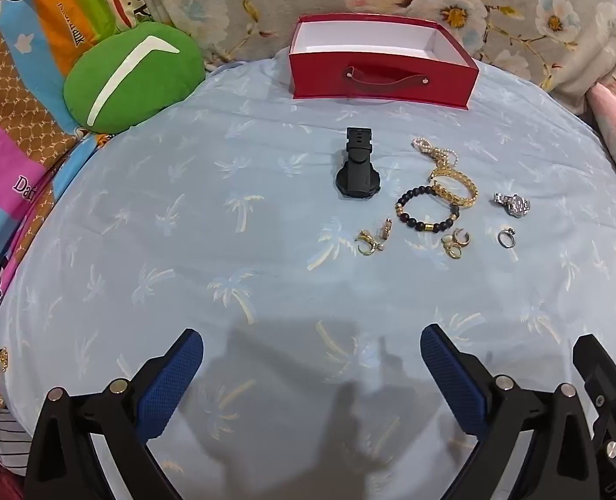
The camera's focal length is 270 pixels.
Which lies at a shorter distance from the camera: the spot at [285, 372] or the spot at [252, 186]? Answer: The nearer one is the spot at [285, 372].
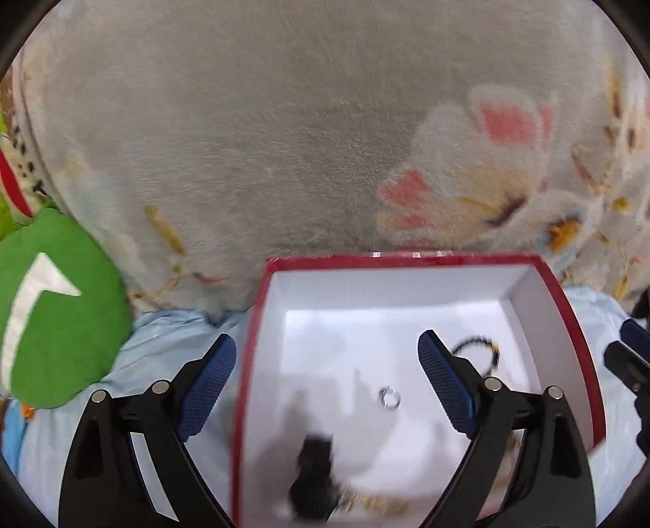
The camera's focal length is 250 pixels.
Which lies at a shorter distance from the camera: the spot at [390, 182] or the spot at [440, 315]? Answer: The nearer one is the spot at [390, 182].
